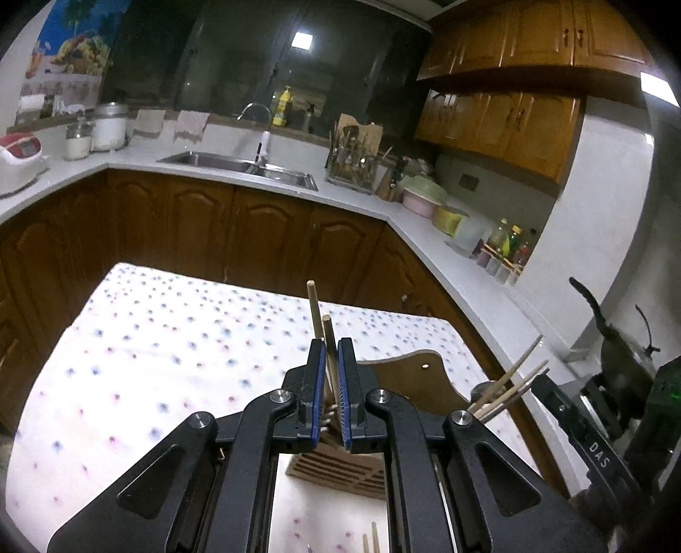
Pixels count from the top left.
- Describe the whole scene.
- A robot gripper reaches over a table in a kitchen, holding a thin wooden stick near a slotted brown holder. Behind the table, a pale counter with wooden cabinets curves around the room, with a metal sink under dark windows. Bottles, jars, bowls and utensils are set out along the counter and windowsill.
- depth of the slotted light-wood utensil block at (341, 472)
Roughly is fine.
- 0.20 m
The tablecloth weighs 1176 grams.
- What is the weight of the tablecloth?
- The tablecloth weighs 1176 grams.
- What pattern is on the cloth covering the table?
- Small blue and pink flower-like spots on white
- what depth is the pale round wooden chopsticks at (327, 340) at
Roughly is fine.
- 0.13 m
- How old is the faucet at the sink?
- The photo doesn't show how old the faucet is.
